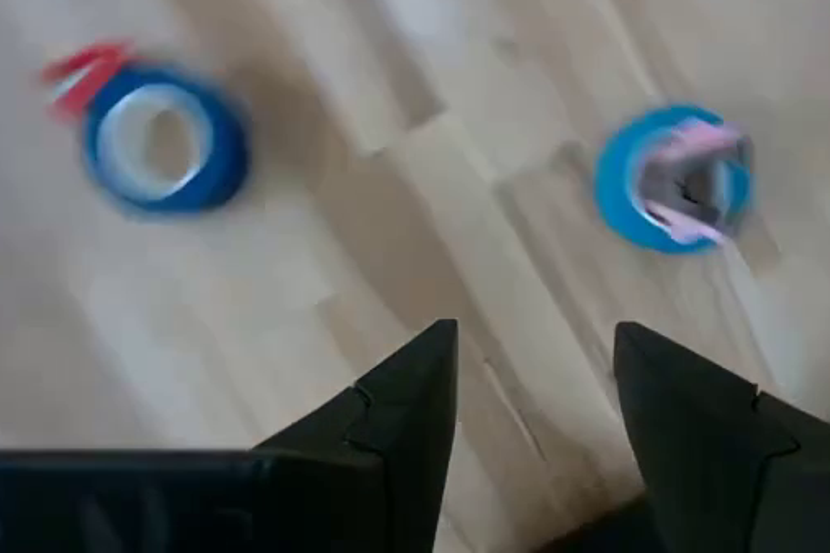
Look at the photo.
Centering the claw on the blue tape roll near (164, 138) means moving it 16 centimetres to the left and 3 centimetres up.
To be in line with the teal roll near (673, 177), the fingertips should slide 7 centimetres to the right.
The axial distance from the jaws to the blue tape roll near (164, 138) is 15 centimetres.
The fingertips would draw even with the teal roll near (673, 177) after a forward move of 13 centimetres.
